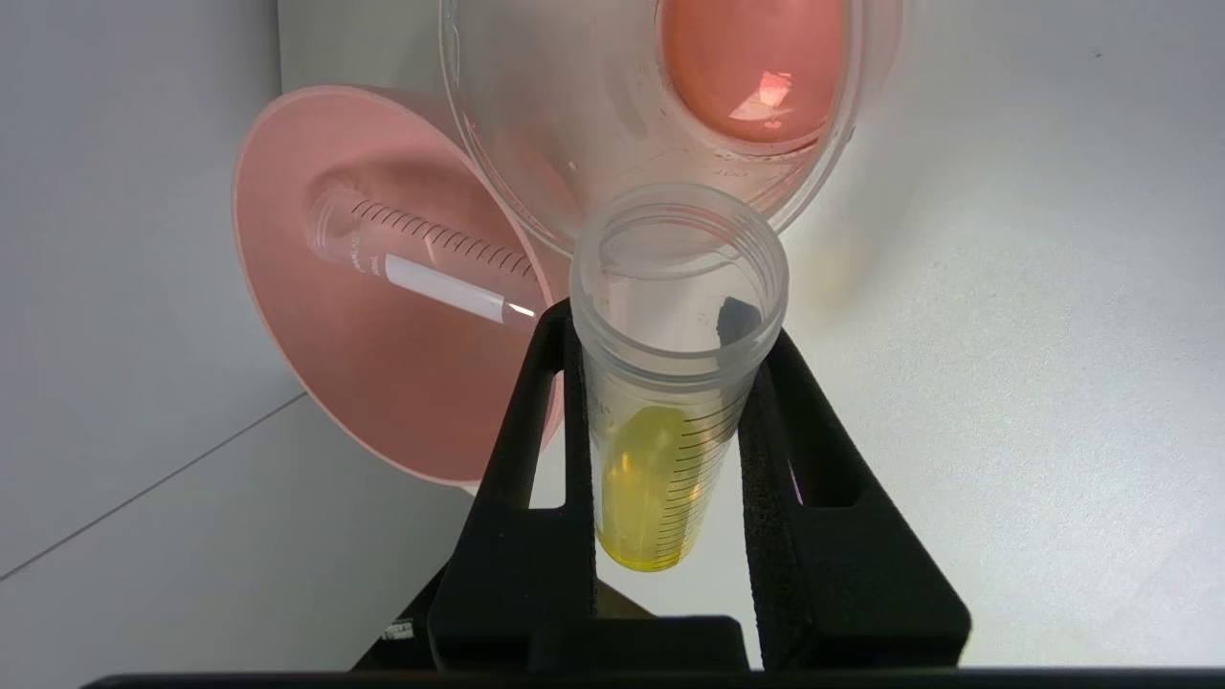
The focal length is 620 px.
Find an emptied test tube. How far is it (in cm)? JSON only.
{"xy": [406, 250], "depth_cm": 23.8}
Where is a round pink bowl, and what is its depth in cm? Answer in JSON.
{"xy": [402, 362], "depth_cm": 28.4}
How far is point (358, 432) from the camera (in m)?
0.263
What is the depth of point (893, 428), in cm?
23.4
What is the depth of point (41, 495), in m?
0.283
